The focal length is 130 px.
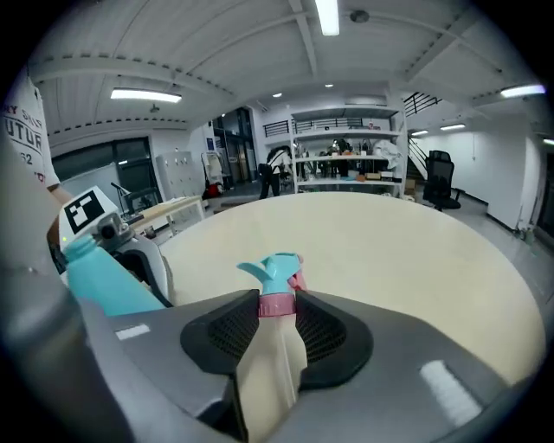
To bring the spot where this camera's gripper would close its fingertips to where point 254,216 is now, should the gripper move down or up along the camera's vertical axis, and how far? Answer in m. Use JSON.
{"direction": "up", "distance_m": 0.082}

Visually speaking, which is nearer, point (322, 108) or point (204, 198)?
point (322, 108)

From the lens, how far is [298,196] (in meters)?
0.669

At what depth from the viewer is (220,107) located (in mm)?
2483

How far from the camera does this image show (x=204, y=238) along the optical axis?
1.225 ft

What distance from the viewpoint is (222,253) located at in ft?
0.959

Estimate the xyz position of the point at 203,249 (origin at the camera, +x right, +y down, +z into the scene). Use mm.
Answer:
(-195, 66, 316)

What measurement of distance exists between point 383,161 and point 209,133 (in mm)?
5352

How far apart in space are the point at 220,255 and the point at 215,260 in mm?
19

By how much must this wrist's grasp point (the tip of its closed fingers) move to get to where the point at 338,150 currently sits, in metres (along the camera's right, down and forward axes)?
(1.070, -1.352, 1.902)

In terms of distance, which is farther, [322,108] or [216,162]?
[216,162]

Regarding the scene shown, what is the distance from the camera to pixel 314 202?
1.867ft

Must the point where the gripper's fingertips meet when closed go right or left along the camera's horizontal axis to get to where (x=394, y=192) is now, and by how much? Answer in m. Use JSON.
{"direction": "right", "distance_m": 2.195}

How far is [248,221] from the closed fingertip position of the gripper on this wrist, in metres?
0.359

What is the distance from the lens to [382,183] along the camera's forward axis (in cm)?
182.8

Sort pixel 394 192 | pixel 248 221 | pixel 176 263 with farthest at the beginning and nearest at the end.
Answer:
pixel 394 192 → pixel 248 221 → pixel 176 263

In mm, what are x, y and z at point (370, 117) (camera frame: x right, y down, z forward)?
(1826, -2106, 1799)

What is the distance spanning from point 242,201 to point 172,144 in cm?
278.3

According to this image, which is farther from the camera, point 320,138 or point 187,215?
point 187,215

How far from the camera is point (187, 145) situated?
3272mm

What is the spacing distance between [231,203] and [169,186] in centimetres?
168.4

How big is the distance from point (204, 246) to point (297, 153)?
248.3 cm

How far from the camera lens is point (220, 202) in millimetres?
3825

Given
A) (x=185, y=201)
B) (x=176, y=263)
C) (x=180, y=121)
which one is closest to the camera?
(x=176, y=263)

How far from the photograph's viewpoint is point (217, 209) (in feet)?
11.303

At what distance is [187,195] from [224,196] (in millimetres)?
1141

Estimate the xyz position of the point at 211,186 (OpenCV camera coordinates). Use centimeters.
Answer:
(-222.6, -128.8, 404.9)
